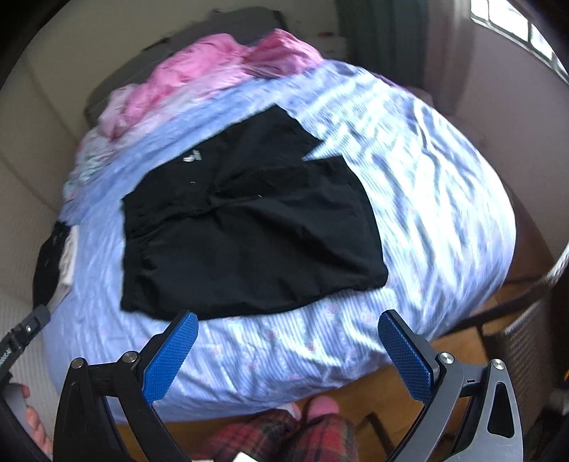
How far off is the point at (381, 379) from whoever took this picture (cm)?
63.2cm, roughly.

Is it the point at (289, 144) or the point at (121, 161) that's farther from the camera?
The point at (121, 161) is further away.

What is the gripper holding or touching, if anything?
The gripper isn't holding or touching anything.

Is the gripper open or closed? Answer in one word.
Open

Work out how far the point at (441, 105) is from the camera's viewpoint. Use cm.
It's 95.8cm away.

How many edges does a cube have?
Twelve edges

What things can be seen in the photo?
Bed, patterned sheet, black garment, pink cloth, chair, curtain, window, person's legs, gripper

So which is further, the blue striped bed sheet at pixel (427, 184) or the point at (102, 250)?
The more distant is the point at (102, 250).

